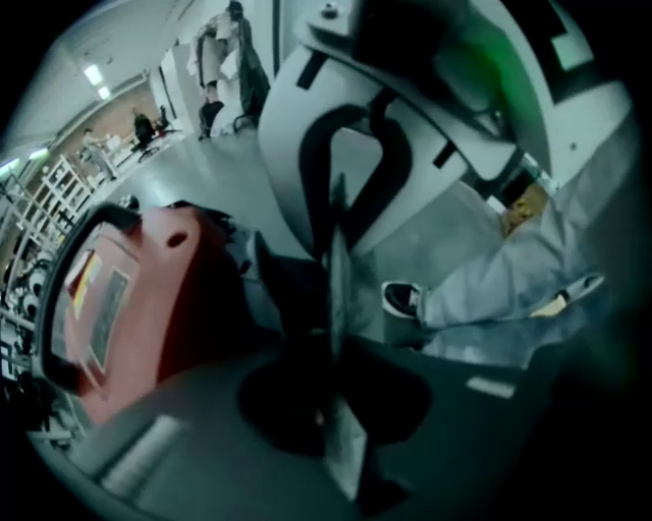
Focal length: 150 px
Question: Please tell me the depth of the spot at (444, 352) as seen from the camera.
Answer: around 297 millimetres

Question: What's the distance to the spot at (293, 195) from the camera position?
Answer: around 79 millimetres

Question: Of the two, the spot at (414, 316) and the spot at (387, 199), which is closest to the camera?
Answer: the spot at (387, 199)

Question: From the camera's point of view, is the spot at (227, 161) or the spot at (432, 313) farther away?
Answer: the spot at (227, 161)

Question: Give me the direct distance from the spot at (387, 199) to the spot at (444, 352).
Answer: around 435 millimetres

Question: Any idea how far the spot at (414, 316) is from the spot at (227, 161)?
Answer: around 1722 millimetres

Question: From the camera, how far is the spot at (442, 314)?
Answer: around 367 millimetres

